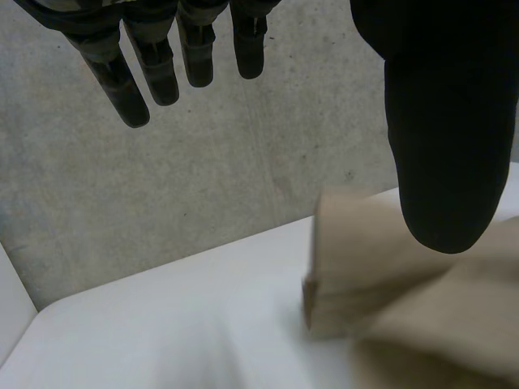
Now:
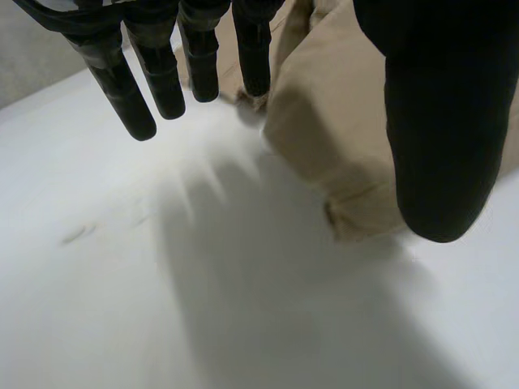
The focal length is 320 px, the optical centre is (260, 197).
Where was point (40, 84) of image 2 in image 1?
[103, 279]
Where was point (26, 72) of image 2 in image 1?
[95, 269]
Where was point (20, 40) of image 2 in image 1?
[101, 245]
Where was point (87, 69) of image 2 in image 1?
[147, 269]
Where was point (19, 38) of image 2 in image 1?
[101, 243]
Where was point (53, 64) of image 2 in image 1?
[120, 264]
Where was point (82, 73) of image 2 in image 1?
[142, 273]
